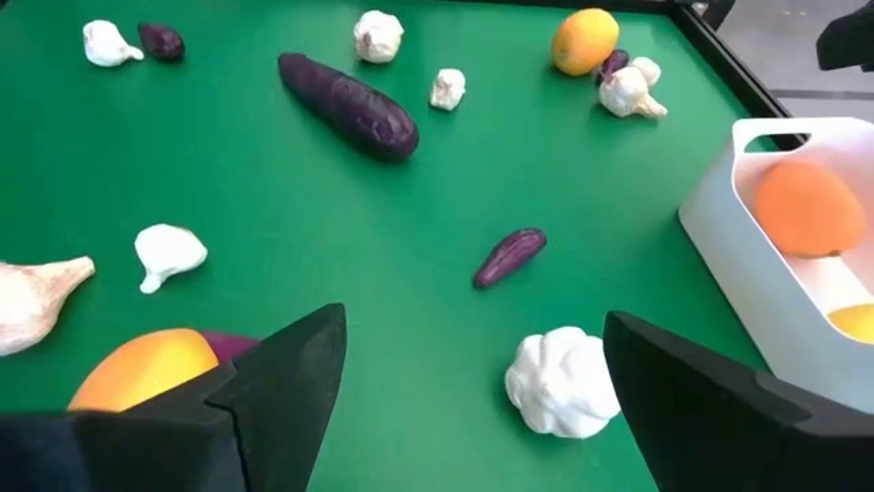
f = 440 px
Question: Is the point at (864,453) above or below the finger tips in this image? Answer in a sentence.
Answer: The point at (864,453) appears below the finger tips in the image.

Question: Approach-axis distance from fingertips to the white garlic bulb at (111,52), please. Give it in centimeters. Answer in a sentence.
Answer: The gripper's remaining advance to be level with the white garlic bulb at (111,52) is 29.2 cm.

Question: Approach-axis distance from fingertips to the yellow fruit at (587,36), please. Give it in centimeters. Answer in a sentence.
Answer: The gripper's remaining advance to be level with the yellow fruit at (587,36) is 37.4 cm.

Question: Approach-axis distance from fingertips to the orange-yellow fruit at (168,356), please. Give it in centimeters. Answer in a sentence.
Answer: The gripper's remaining advance to be level with the orange-yellow fruit at (168,356) is 7.0 cm.

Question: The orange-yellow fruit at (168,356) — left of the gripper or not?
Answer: Yep.

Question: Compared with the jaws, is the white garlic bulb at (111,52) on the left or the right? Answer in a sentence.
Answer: With the gripper as reference, the white garlic bulb at (111,52) sits to the left.

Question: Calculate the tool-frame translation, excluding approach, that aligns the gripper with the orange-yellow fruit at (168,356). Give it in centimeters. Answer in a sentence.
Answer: In gripper coordinates, pointing the fingers straight at the orange-yellow fruit at (168,356) calls for a shift of 13.1 cm left and 5.8 cm down.

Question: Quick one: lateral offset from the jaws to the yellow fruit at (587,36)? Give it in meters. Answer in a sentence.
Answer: Seen from the wrist camera, the yellow fruit at (587,36) is offset from the fingertips by 0.132 m right.

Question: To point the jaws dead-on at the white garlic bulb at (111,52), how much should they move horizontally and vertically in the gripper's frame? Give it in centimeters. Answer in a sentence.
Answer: Aligning the claw with the white garlic bulb at (111,52) in gripper coordinates takes 27.7 cm left and 7.9 cm up.

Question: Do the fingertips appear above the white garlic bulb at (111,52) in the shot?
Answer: Nope.

